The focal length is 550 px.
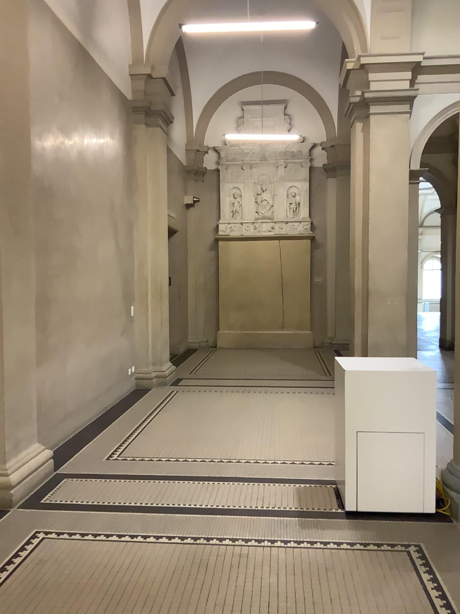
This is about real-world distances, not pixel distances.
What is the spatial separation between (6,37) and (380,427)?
3.88 meters

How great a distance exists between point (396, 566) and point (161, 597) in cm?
131

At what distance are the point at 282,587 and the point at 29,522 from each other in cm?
179

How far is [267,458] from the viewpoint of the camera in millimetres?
4886

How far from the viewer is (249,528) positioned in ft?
11.7

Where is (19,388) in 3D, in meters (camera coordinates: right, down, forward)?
(-1.60, 0.62, 4.19)

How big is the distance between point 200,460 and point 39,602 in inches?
86.4

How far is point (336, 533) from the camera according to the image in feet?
11.5

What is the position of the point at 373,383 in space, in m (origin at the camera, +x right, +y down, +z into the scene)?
(0.97, 0.51, 3.73)

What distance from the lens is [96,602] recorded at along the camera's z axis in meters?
2.77

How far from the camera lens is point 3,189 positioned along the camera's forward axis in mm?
3939

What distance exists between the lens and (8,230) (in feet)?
13.1

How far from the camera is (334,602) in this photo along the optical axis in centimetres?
276

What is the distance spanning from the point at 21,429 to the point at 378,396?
270 cm

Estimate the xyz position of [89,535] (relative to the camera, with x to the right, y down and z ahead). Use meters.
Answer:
(-0.89, 1.45, 3.50)

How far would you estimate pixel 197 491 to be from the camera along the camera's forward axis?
4.21m

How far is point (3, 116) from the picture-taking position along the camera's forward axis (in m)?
3.95

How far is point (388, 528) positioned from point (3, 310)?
3036 mm
